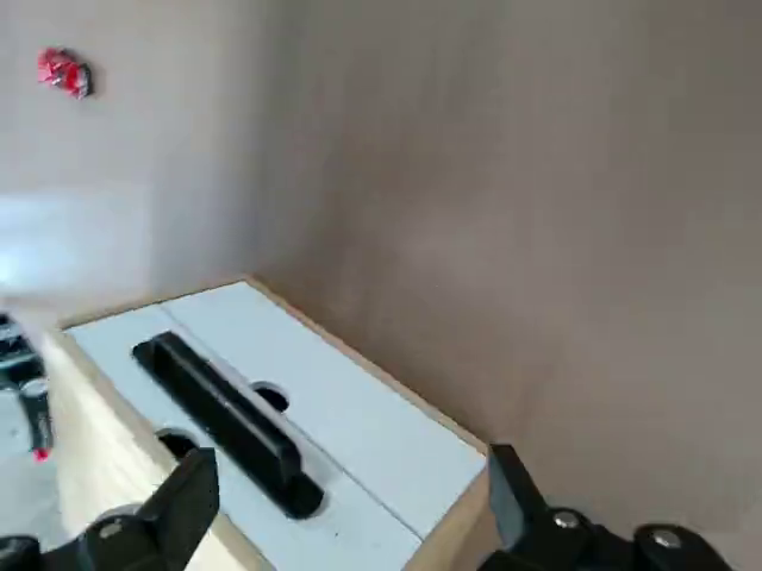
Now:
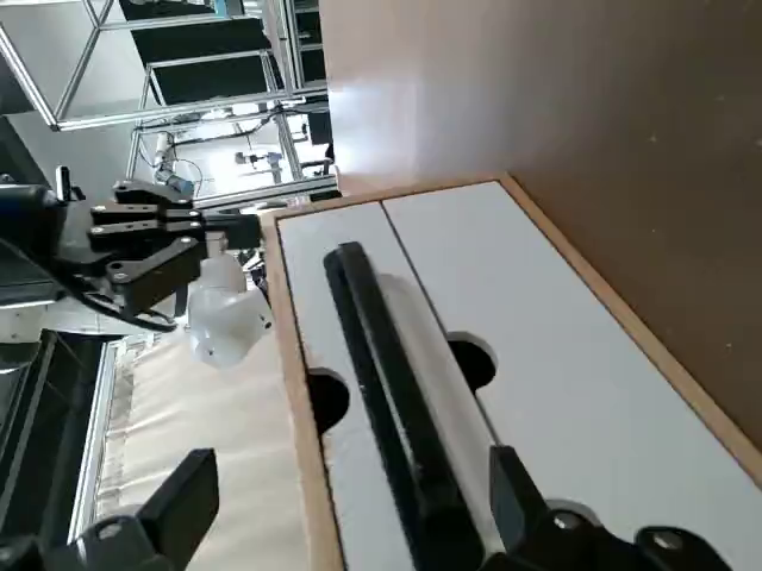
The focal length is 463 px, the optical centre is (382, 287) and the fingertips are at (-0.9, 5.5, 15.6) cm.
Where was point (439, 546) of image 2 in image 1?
[300, 494]
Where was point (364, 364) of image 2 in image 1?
[205, 413]
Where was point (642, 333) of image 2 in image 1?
[366, 363]
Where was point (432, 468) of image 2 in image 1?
[288, 446]
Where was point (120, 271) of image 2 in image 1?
out of view
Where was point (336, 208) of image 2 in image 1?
[121, 313]
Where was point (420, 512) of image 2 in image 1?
[284, 480]
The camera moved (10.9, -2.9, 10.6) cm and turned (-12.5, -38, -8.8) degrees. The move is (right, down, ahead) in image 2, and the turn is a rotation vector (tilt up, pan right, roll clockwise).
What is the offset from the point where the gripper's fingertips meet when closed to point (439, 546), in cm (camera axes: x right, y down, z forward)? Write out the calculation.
In image 1: (300, 494)
Lens distortion: small
Corrected for the turn = (300, 494) rotated by (12.5, 38, 8.8) degrees = (596, 402)
Parallax in x = 596 - 439 = 157 px
Pixels from centre = 596 - 382 = 214 px
Depth = (focal length * move right - pixels from centre * move ahead) / parallax = (463 * 10.9 - 214 * 10.6) / 157 = (5046.7 - 2268.4) / 157 = 2778.3 / 157 = 17.7 cm
Right of the camera = (x - centre x) * depth / focal length = (439 - 382) * 17.7 / 463 = 2.2 cm
Down from the camera = (y - centre y) * depth / focal length = (546 - 287) * 17.7 / 463 = 9.9 cm
Offset = (right, down, depth) - fingertips = (2.2, 9.9, 17.7) - (-0.9, 5.5, 15.6) = (3.1, 4.4, 2.1) cm
Between the fingers? no
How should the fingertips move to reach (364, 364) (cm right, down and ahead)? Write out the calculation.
In image 1: (205, 413)
Lens distortion: small
Corrected for the turn = (205, 413) rotated by (12.5, 38, 8.8) degrees = (516, 301)
Parallax in x = 516 - 364 = 152 px
Pixels from centre = 516 - 382 = 134 px
Depth = (focal length * move right - pixels from centre * move ahead) / parallax = (463 * 10.9 - 134 * 10.6) / 152 = (5046.7 - 1420.4) / 152 = 3626.3 / 152 = 23.9 cm
Right of the camera = (x - centre x) * depth / focal length = (364 - 382) * 23.9 / 463 = -0.9 cm
Down from the camera = (y - centre y) * depth / focal length = (364 - 287) * 23.9 / 463 = 4.0 cm
Offset = (right, down, depth) - fingertips = (-0.9, 4.0, 23.9) - (-0.9, 5.5, 15.6) = (0.0, -1.5, 8.3) cm
Between the fingers? no
